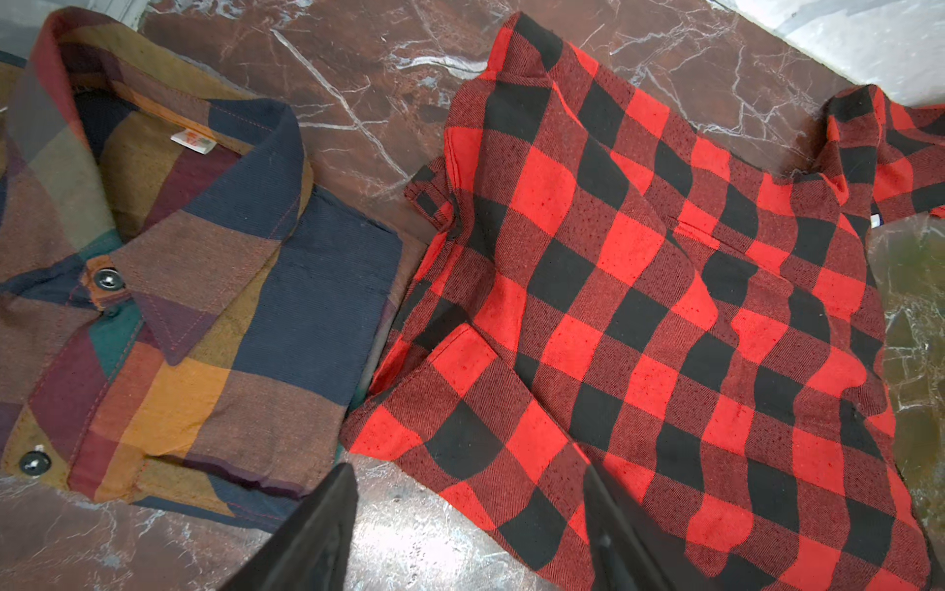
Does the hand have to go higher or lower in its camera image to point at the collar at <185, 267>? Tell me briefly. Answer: Up, in the camera frame.
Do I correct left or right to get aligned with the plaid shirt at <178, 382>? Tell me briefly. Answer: Going by the photo, left.
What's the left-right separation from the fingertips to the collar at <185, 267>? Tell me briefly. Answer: About 6.4 inches to the left, I think.
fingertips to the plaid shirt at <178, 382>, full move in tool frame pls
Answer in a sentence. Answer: It's 6.5 inches to the left, 1.5 inches down and 3.5 inches forward.
